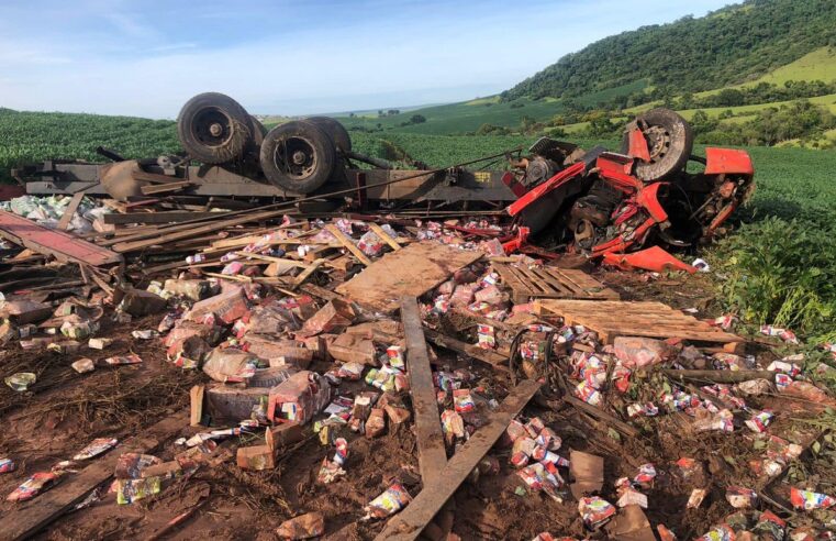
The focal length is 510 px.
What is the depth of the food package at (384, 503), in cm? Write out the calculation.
Opposite edges: (366, 519), (406, 488)
True size ≈ 27.3 cm
Size in pixels = √((406 − 366)² + (519 − 488)²) = 51 px
Depth = focal length × true size / size in pixels = 510 × 27.3 / 51 = 273.0 cm
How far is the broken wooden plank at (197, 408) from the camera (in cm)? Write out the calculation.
Opposite edges: (197, 385), (197, 426)
True size ≈ 29.7 cm
Size in pixels = 426 − 385 = 41 px
Depth = focal length × true size / size in pixels = 510 × 29.7 / 41 = 369.4 cm
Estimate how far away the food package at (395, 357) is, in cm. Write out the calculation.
Opposite edges: (396, 345), (396, 368)
True size ≈ 20.0 cm
Size in pixels = 368 − 345 = 23 px
Depth = focal length × true size / size in pixels = 510 × 20.0 / 23 = 443.5 cm
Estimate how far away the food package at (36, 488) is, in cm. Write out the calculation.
Opposite edges: (6, 499), (60, 474)
True size ≈ 33.9 cm
Size in pixels = √((60 − 6)² + (499 − 474)²) = 60 px
Depth = focal length × true size / size in pixels = 510 × 33.9 / 60 = 288.1 cm
